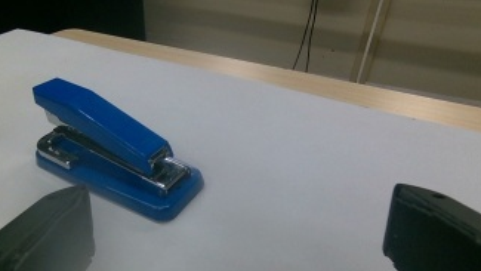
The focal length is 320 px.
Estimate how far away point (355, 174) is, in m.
0.238
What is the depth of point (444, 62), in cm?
118.0
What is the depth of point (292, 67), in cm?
140.1
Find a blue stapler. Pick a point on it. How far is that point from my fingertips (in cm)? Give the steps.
Where the fingertips would meet: pixel (235, 194), depth: about 11.2 cm
Blue stapler: pixel (99, 150), depth: about 22.5 cm
Ahead = object depth - fingertip depth = 22.5 - 11.2 = 11.3 cm
Right of the fingertips: about -8.6 cm
Down from the fingertips: about -2.4 cm
Total distance = sqrt(ahead^2 + right^2 + down^2) = sqrt(11.3^2 + (-8.6)^2 + (-2.4)^2) = 14.4 cm
